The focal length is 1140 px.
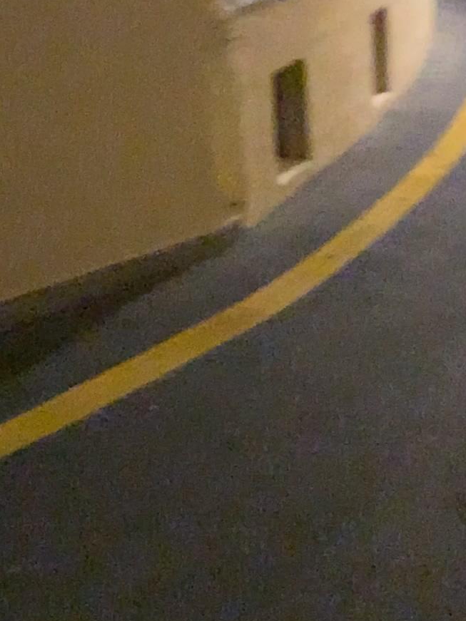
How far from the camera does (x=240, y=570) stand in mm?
2437

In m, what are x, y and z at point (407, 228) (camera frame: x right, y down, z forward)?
(0.65, -0.31, 4.26)

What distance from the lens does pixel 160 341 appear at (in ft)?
11.4

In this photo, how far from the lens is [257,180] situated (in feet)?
15.5

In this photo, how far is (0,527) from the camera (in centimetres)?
262

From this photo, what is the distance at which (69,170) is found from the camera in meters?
3.85

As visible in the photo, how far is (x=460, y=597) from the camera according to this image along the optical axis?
231 cm

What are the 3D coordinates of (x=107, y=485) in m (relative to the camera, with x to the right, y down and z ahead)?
(-0.30, 0.41, 2.77)

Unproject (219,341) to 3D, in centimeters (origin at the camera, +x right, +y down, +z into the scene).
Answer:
(-4, 9, 347)

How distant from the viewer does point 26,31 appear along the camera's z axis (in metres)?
3.58

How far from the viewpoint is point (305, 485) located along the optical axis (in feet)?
8.93

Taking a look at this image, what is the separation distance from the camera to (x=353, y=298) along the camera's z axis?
3699 mm
